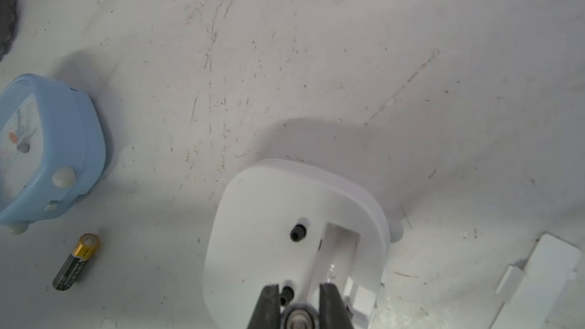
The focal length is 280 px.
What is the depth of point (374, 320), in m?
0.159
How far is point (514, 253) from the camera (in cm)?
13.9
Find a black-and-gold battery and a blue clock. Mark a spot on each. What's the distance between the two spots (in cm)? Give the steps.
Black-and-gold battery: pixel (87, 245), depth ≈ 21.6 cm
Blue clock: pixel (54, 168), depth ≈ 18.2 cm
Gap in the image plane ≈ 5.9 cm
Depth gap = 21.6 − 18.2 = 3.4 cm
Total distance = √(gap in the image plane² + depth gap²) = √(5.9² + 3.4²) = 6.8 cm
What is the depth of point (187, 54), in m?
0.203
